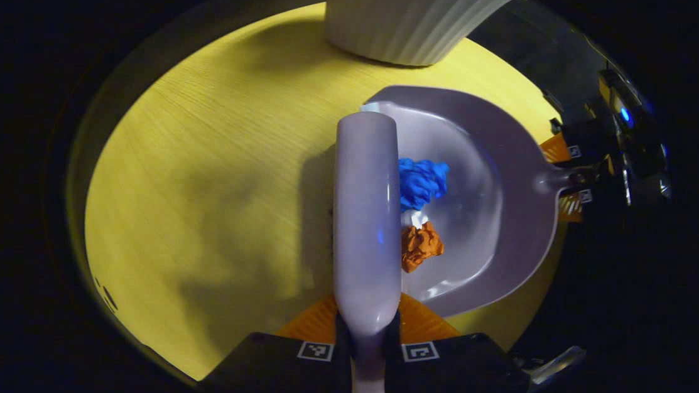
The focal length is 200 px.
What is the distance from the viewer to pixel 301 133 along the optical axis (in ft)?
0.56

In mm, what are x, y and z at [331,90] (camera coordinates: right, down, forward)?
(-20, -124, 181)

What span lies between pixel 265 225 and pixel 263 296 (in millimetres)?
74

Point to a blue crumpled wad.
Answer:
[422, 182]

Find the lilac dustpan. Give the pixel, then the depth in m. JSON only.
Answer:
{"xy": [498, 199], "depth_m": 0.167}

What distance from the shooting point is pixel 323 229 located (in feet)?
0.53

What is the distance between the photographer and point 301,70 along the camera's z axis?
18.0 centimetres

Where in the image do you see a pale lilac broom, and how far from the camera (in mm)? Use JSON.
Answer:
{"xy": [367, 211], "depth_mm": 108}

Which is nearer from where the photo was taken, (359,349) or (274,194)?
(359,349)

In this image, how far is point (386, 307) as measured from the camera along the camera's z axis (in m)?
0.09

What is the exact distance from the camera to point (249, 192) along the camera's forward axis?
0.518ft

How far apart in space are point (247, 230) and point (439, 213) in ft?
0.55

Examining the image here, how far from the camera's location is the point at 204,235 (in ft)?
0.48

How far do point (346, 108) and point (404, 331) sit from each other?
0.21m

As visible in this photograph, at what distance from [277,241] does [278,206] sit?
33 millimetres

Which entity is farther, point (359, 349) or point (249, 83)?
point (249, 83)

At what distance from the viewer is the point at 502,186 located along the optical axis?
167mm

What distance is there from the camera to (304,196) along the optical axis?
0.16m

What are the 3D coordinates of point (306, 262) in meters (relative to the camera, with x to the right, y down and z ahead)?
(-0.036, 0.062, 0.157)
